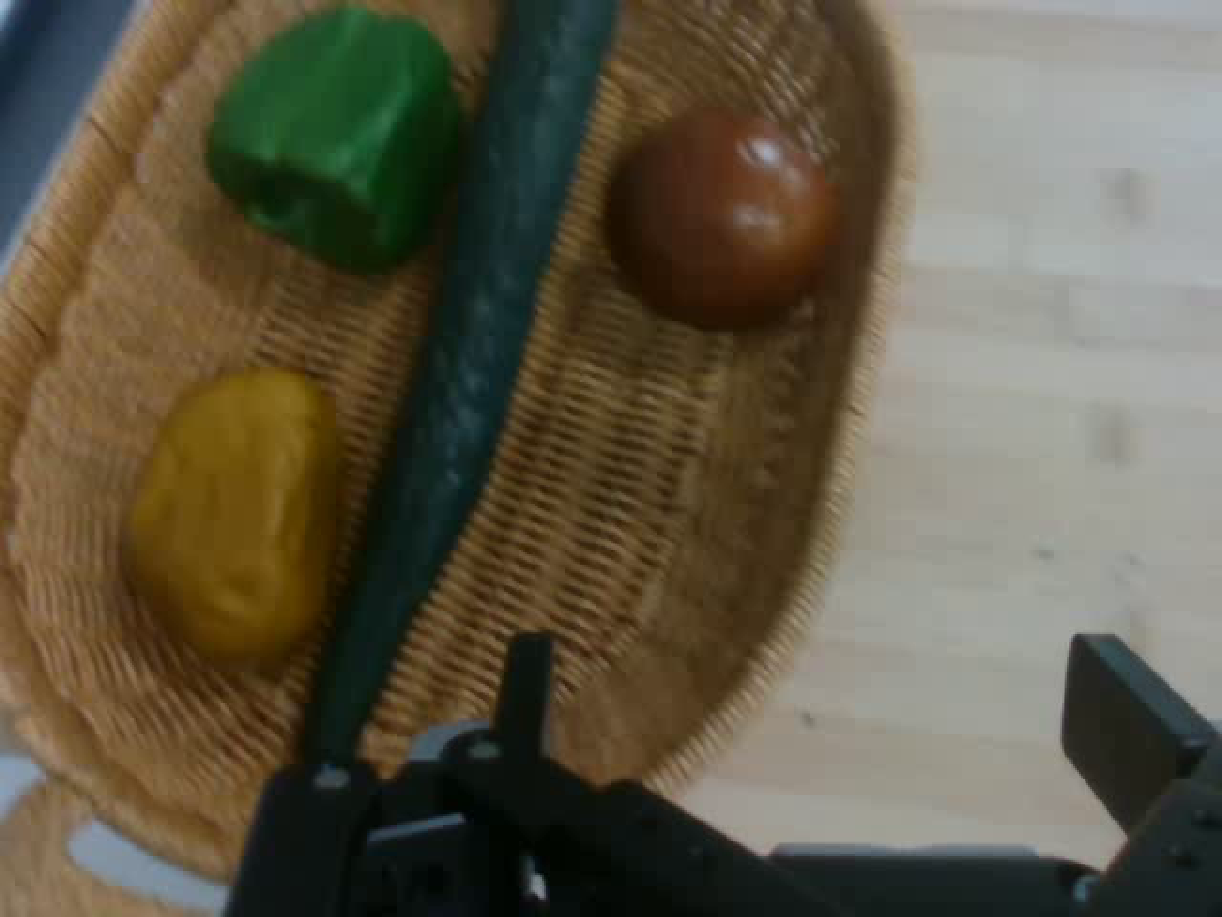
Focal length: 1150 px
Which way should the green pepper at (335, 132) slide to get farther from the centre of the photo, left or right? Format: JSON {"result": "left"}
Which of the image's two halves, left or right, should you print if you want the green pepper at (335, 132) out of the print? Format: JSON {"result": "right"}
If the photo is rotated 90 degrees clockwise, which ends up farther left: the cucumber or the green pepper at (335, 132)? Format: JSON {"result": "the cucumber"}
